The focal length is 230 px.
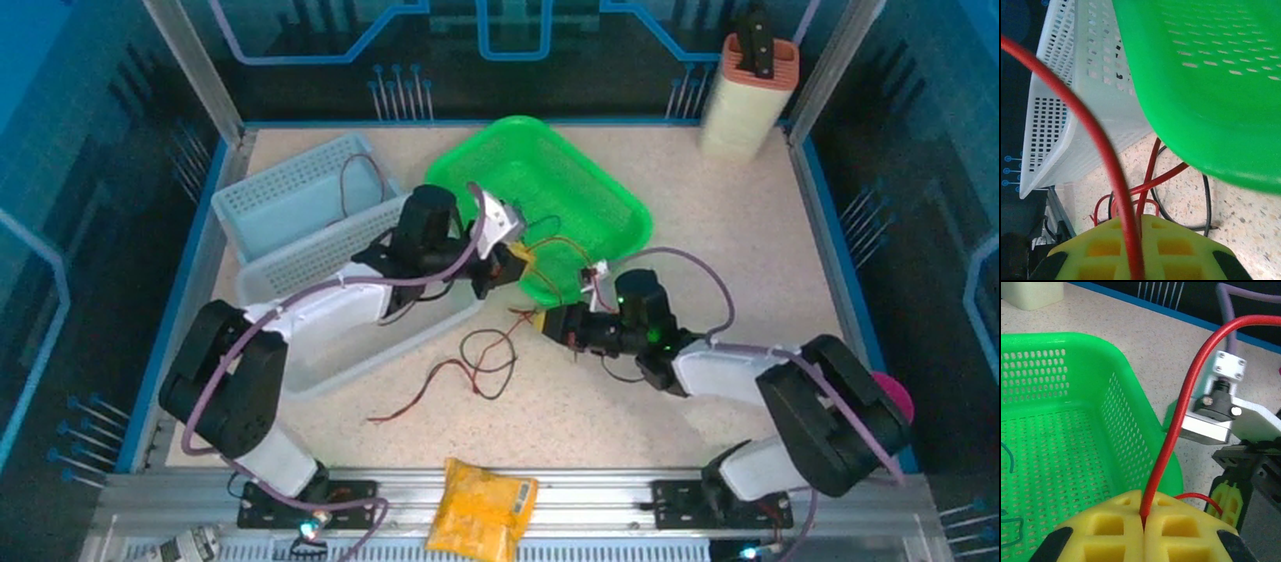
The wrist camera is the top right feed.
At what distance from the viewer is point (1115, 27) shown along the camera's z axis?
0.203 metres

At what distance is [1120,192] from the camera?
0.055 metres

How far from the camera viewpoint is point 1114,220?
0.274ft

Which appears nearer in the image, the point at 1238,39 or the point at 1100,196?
the point at 1238,39

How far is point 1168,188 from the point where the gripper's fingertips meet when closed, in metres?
0.130

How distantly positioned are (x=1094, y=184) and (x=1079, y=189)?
81 mm

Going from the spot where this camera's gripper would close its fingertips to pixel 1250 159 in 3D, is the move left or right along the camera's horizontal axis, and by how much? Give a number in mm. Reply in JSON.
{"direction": "right", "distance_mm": 24}

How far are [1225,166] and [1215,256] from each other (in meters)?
0.026

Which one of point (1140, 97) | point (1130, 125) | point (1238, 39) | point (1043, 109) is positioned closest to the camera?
point (1140, 97)

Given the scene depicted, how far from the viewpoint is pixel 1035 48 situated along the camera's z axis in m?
0.626

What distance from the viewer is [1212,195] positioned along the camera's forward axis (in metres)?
0.174

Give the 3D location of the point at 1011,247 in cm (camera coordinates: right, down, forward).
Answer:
(-21.9, 18.1, 37.4)

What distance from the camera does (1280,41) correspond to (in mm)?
132

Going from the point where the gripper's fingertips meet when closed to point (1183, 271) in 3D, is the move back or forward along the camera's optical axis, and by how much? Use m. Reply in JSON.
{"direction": "back", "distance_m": 0.033}

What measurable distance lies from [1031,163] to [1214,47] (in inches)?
16.11

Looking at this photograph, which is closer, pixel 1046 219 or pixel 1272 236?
pixel 1272 236

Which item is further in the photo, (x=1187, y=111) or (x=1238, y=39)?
(x=1238, y=39)

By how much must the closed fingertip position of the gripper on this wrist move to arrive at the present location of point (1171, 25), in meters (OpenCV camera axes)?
(0.014, -0.088, 0.012)

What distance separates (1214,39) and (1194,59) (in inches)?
1.10

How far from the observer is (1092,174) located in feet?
1.300

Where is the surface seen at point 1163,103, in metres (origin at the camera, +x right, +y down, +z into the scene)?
(0.008, -0.013, 0.080)

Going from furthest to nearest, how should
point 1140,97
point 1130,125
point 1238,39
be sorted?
point 1130,125 → point 1238,39 → point 1140,97

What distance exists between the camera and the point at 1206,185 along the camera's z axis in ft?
0.578

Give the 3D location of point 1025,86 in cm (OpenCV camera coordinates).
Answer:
(-32.3, -15.1, 63.0)

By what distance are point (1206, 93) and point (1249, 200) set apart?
0.101 metres

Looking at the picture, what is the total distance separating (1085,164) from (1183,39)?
9.41 inches

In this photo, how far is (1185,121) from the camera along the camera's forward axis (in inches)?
2.75
